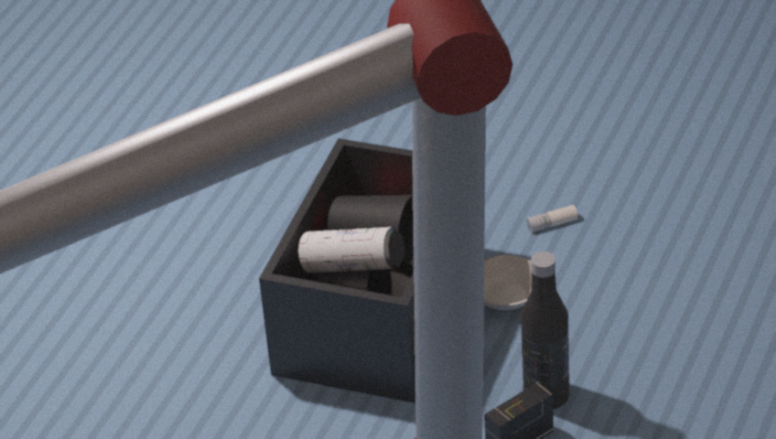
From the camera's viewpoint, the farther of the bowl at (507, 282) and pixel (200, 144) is the bowl at (507, 282).
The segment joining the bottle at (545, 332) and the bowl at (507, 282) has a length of 28 cm.
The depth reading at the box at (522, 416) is 296 cm.
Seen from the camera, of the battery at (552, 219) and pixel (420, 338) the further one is the battery at (552, 219).
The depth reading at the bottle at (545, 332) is 297 cm.
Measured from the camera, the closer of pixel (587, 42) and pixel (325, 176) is pixel (325, 176).
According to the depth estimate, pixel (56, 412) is 310 cm from the camera.
